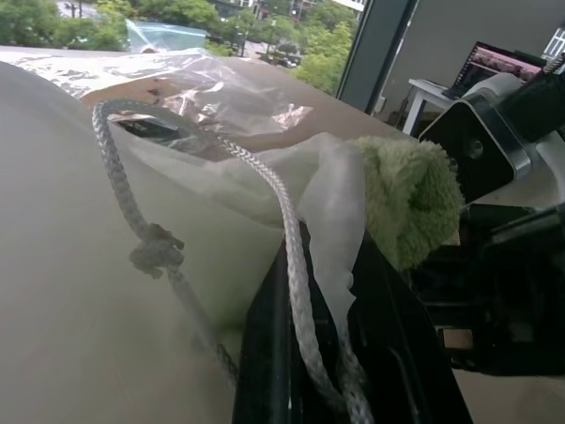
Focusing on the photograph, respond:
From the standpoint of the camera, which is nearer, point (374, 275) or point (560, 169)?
point (374, 275)

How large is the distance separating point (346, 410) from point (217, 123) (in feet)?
1.219

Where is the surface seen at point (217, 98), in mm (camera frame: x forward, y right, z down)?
(418, -73, -127)

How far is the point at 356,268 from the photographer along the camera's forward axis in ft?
0.224

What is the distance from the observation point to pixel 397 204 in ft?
0.348

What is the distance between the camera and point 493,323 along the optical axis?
12.8cm

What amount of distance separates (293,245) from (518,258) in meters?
0.084

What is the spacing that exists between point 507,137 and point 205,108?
0.324 metres

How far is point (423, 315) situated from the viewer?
0.064 metres

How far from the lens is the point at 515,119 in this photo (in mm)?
131

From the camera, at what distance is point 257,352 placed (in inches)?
2.27

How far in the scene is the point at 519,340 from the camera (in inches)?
4.87

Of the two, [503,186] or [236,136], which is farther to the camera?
[236,136]

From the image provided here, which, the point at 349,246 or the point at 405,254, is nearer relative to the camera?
the point at 349,246

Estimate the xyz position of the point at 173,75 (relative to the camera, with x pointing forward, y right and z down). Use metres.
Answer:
(0.417, -0.122, -0.153)

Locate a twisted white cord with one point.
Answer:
(288, 237)

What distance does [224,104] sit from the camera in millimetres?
422

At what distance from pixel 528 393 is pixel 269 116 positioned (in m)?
0.371
